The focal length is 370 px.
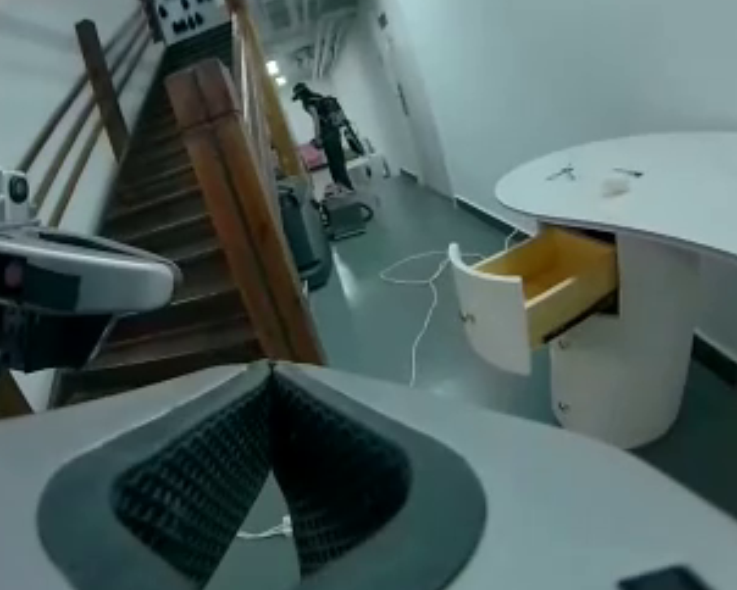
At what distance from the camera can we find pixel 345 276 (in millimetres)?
2534

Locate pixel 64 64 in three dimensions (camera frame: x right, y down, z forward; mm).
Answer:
(-2303, -1672, 1818)

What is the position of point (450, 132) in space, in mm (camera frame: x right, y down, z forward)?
(657, -1181, 2629)

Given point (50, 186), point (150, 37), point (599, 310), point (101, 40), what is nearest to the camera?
point (599, 310)

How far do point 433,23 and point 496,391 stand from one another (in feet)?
7.086

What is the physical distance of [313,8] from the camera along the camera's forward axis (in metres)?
3.242

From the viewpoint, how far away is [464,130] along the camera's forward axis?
7.776ft

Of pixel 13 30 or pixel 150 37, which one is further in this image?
pixel 150 37

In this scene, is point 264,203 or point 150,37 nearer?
point 264,203

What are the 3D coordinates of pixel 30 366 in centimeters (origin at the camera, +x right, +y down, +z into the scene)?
(-20.3, 6.0, 17.6)

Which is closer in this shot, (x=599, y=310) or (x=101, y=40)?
(x=599, y=310)

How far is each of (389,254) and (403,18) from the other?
1.866m

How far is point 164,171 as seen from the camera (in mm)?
2217

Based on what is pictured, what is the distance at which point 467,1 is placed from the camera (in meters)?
1.544

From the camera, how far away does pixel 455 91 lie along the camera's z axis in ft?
7.301

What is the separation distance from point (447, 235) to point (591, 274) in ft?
6.452

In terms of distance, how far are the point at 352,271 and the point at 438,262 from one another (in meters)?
0.579

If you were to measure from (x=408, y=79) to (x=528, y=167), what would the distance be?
2.477m

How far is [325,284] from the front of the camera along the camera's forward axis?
2.475 m

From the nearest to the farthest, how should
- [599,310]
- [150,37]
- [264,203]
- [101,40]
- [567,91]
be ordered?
[599,310] < [264,203] < [567,91] < [101,40] < [150,37]

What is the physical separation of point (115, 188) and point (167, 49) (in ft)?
9.278

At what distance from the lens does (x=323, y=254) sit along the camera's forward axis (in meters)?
2.525

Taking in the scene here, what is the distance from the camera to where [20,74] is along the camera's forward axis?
1.392 metres
